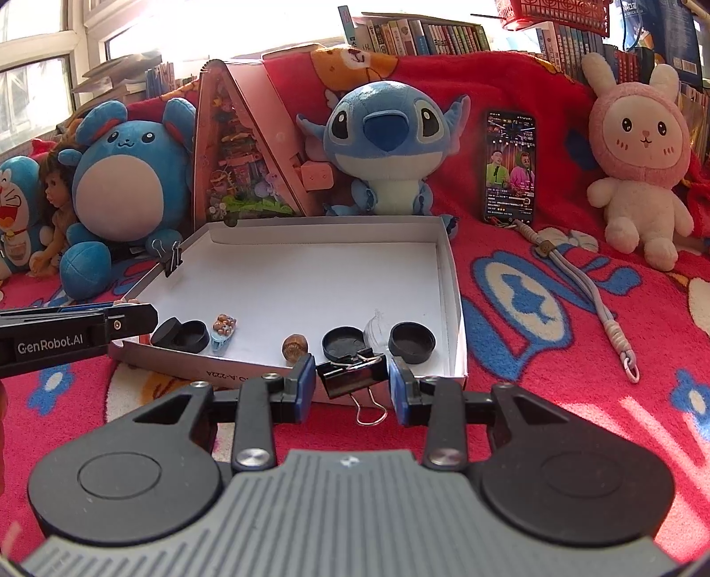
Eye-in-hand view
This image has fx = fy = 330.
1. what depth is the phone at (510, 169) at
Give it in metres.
The depth is 0.398 m.
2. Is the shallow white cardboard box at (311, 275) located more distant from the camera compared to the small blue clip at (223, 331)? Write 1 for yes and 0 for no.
1
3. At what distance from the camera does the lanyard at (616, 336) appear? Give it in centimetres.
Maybe 20.8 cm.
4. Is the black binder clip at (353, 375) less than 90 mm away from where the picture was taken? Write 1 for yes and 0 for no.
0
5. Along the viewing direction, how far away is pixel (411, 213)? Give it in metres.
Roughly 0.374 m.
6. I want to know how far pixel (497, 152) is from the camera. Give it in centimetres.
Close to 39.8 cm.
